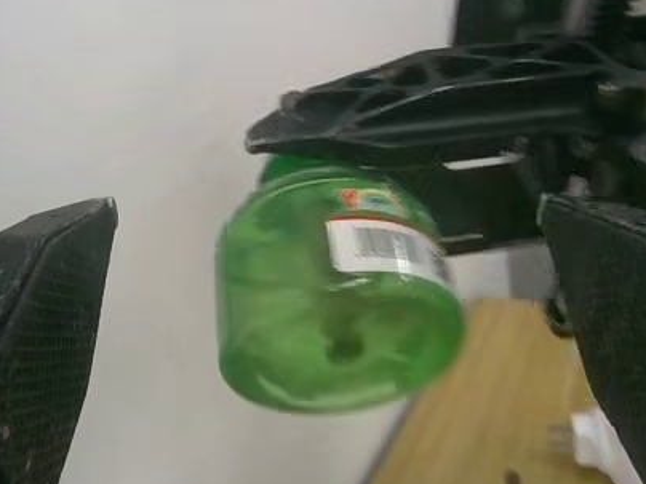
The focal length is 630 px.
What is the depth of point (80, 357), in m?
0.081
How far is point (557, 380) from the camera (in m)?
0.464
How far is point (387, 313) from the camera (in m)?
0.107
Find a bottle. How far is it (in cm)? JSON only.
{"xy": [339, 315], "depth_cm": 10.7}
